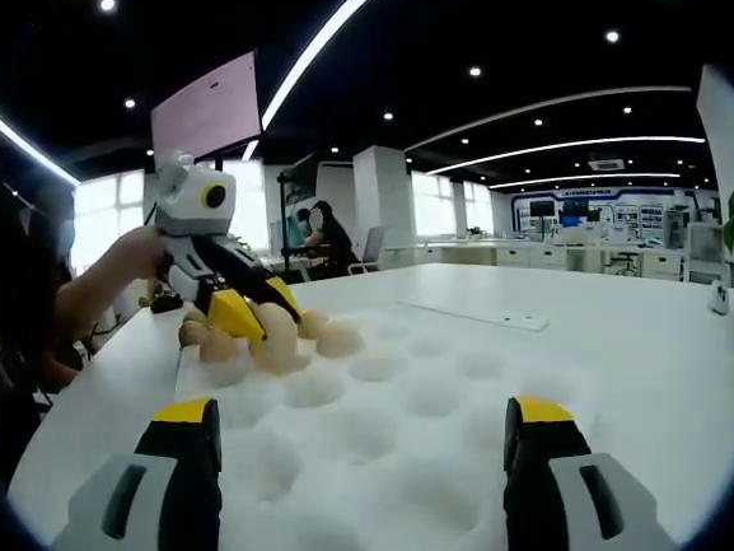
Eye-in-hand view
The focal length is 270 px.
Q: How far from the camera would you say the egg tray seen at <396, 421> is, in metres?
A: 0.127m
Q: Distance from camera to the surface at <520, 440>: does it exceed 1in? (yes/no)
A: yes
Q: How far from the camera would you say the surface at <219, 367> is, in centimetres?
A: 19.2cm
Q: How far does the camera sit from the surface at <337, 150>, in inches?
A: 188.4in
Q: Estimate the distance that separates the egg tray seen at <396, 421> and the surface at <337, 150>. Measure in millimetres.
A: 5310mm
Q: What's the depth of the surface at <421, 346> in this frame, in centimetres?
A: 22.8cm
